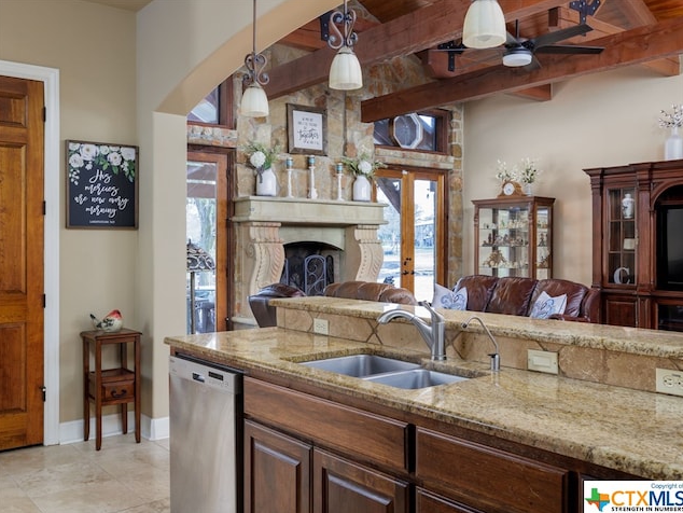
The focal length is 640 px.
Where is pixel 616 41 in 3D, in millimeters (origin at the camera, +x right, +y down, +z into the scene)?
(2323, -1814, 5375)

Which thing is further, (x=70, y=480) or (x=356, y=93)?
(x=356, y=93)

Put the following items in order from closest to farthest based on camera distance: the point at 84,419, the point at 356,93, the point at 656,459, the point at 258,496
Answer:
the point at 656,459 → the point at 258,496 → the point at 84,419 → the point at 356,93

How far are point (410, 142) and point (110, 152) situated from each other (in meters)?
4.59

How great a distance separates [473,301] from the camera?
604 centimetres

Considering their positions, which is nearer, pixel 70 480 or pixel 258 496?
pixel 258 496

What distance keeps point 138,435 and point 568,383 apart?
328cm

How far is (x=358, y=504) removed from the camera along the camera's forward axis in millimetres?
1919

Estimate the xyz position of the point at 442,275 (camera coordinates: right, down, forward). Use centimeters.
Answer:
(133, 25, 842)

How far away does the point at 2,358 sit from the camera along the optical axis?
4.13 metres

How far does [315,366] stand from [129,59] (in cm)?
313

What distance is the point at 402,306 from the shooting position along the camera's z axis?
2883mm

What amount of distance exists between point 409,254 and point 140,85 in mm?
4374

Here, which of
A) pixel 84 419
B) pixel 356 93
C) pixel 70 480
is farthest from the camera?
pixel 356 93

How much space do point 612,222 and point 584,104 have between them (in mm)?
1558

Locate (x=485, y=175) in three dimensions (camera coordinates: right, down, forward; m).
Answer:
(1.90, -1.08, 8.42)

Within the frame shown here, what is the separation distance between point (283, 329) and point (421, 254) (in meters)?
5.14

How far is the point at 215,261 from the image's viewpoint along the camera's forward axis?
6.51 metres

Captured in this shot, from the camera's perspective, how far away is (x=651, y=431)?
1461mm

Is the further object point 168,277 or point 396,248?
point 396,248

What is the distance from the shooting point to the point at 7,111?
413cm

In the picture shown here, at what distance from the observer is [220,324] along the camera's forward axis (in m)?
6.52

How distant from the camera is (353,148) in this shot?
293 inches
